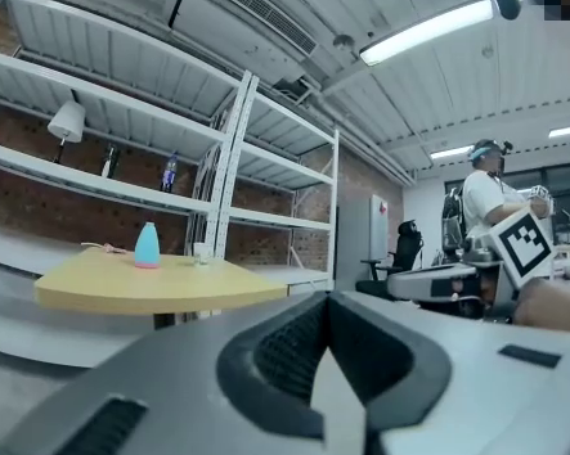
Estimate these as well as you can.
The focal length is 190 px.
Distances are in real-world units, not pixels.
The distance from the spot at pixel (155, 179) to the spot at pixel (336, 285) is 235cm.
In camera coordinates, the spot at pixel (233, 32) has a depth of 122cm.
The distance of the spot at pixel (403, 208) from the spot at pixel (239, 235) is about 436cm.
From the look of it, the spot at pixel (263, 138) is 186cm from the camera.
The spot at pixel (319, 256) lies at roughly 251cm from the camera.
